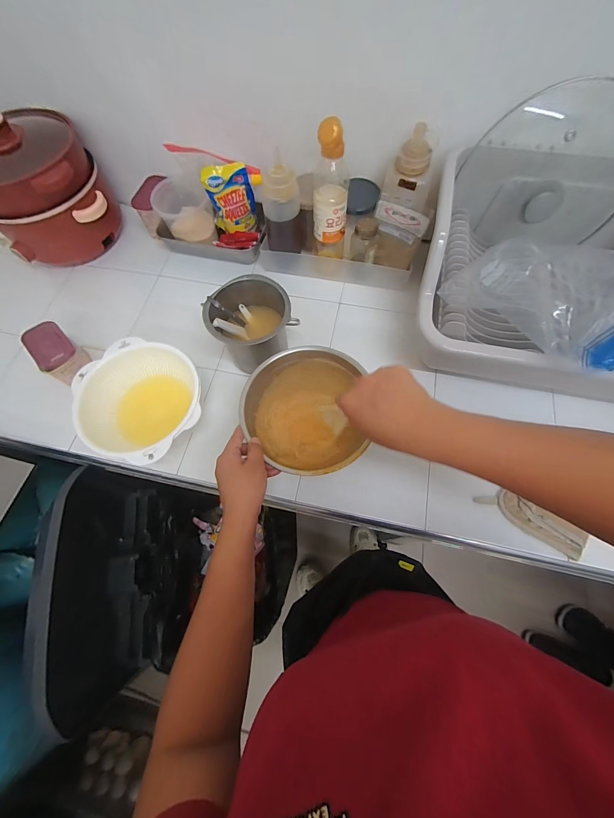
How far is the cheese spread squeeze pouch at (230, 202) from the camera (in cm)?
60.1
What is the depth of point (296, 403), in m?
0.434
